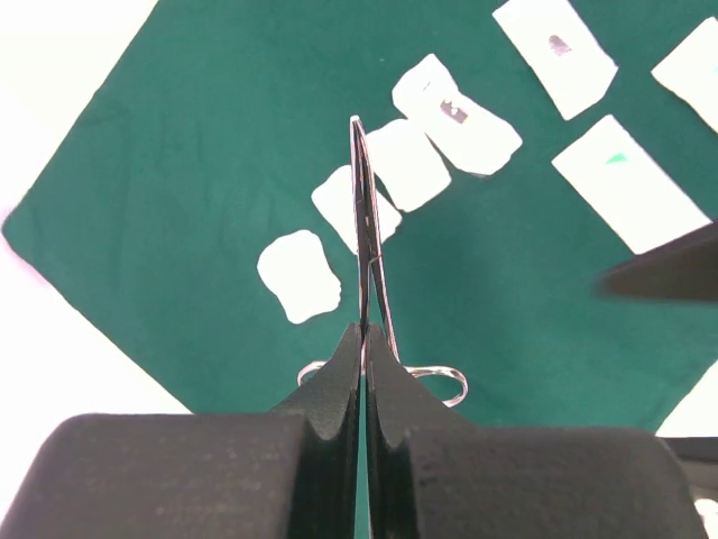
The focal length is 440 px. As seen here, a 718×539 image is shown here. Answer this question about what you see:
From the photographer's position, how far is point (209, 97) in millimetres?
407

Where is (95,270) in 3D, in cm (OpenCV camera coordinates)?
(-26.2, -0.3, 42.1)

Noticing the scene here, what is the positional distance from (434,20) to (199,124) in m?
0.233

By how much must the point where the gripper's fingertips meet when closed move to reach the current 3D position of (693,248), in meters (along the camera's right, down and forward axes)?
(0.112, -0.029, -0.003)

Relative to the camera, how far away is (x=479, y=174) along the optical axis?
37.3cm

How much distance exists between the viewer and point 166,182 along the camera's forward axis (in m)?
0.412

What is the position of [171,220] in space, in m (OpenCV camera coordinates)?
(-0.184, -0.049, 0.411)

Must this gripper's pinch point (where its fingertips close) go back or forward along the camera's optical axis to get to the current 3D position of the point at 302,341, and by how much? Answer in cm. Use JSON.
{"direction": "forward", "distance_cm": 24.5}

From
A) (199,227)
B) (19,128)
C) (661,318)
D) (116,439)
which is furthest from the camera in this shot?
(19,128)

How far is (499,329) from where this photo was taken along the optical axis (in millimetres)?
373

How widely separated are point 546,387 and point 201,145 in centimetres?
37.7

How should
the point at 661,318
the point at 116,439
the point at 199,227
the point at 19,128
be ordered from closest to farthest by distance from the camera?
the point at 116,439
the point at 661,318
the point at 199,227
the point at 19,128

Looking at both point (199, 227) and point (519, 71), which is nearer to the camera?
point (519, 71)

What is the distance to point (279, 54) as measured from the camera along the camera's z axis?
0.398 meters

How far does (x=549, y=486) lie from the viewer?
0.098 feet

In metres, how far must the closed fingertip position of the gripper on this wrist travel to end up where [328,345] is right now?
0.248

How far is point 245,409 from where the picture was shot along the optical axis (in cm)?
40.0

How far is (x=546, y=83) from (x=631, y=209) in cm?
12.6

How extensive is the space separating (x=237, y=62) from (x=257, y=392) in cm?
30.5

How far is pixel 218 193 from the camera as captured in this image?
0.406 metres

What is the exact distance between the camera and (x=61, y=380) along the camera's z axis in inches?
16.83

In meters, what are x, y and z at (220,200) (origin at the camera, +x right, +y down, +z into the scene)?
(-0.135, -0.067, 0.405)

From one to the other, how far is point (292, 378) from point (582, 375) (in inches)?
9.84

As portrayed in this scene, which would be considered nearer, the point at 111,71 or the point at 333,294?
the point at 333,294

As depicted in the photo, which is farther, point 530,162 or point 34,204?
point 34,204

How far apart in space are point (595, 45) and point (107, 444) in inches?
17.32

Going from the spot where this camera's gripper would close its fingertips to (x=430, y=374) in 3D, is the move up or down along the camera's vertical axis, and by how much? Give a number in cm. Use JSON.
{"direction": "down", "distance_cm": 6.8}
